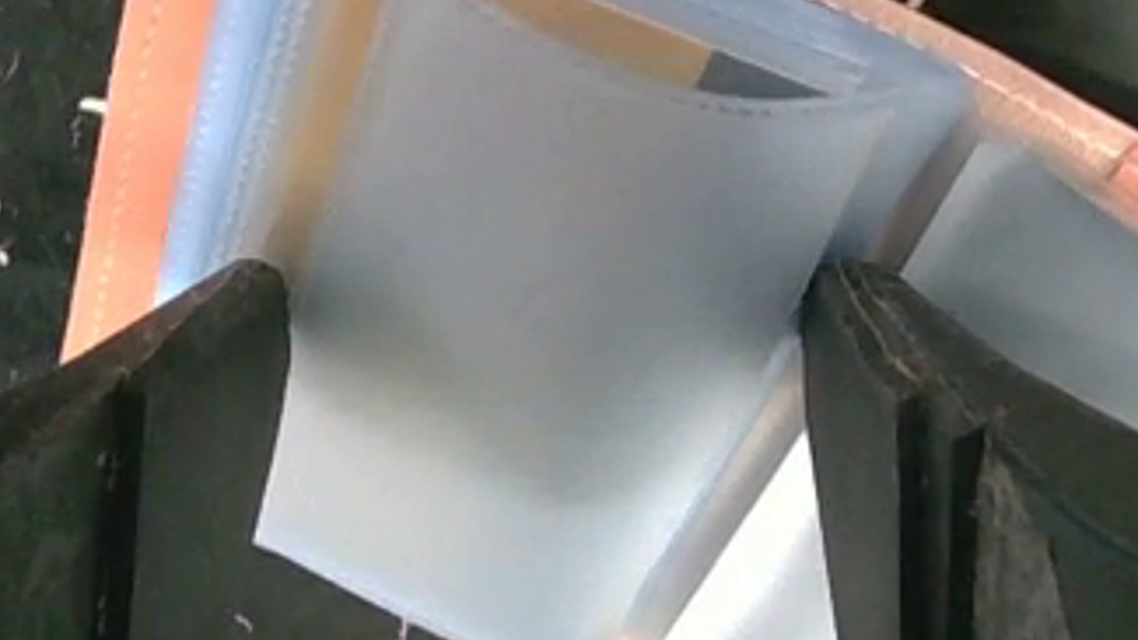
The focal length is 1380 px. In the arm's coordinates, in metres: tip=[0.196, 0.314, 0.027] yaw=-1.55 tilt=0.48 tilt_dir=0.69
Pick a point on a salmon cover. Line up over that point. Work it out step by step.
Salmon cover: pixel (138, 29)
Where the gripper would land: (544, 286)
Offset right in the image ≈ -0.053 m
Offset up in the image ≈ 0.019 m
Image right, in the arm's axes = (cos(yaw), sin(yaw)) = (cos(-1.55), sin(-1.55)) = (0.021, -1.000)
Image up, in the arm's axes = (-sin(yaw), cos(yaw)) = (1.000, 0.021)
Move = offset right * image right + offset up * image up = -0.053 * (0.021, -1.000) + 0.019 * (1.000, 0.021) = (0.018, 0.053) m
Target = tip + move = (0.196, 0.314) + (0.018, 0.053) = (0.214, 0.367) m
Distance to move = sqrt(0.018^2 + 0.053^2) = 0.056 m
Lined up before moving (within 0.02 m)? 0.056 >= 0.02, so no
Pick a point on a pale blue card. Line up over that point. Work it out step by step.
Pale blue card: pixel (547, 330)
Where the gripper would land: (544, 286)
Offset right in the image ≈ 0.001 m
Offset up in the image ≈ -0.006 m
Image right, in the arm's axes = (cos(yaw), sin(yaw)) = (cos(-1.55), sin(-1.55)) = (0.021, -1.000)
Image up, in the arm's axes = (-sin(yaw), cos(yaw)) = (1.000, 0.021)
Move = offset right * image right + offset up * image up = 0.001 * (0.021, -1.000) + (-0.006) * (1.000, 0.021) = (-0.006, -0.001) m
Target = tip + move = (0.196, 0.314) + (-0.006, -0.001) = (0.190, 0.313) m
Distance to move = sqrt((-0.006)^2 + (-0.001)^2) = 0.006 m
Lined up before moving (within 0.02 m)? 0.006 < 0.02, so yes
